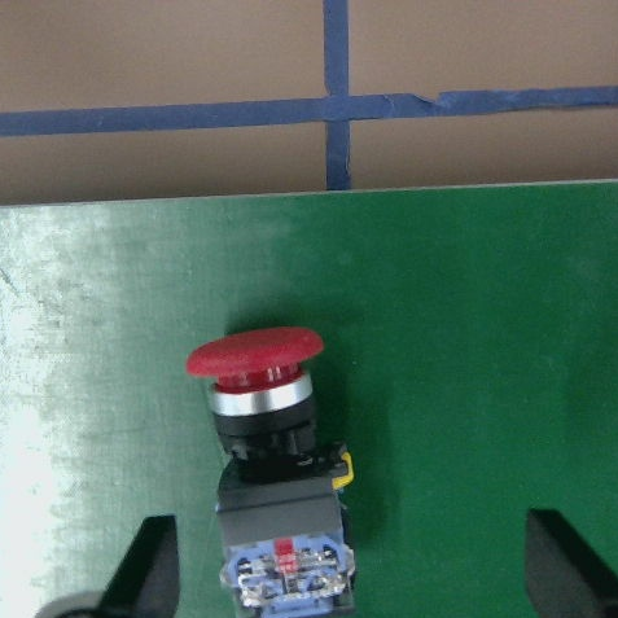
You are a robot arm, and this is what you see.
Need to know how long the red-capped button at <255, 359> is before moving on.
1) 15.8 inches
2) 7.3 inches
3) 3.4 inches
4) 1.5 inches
4)
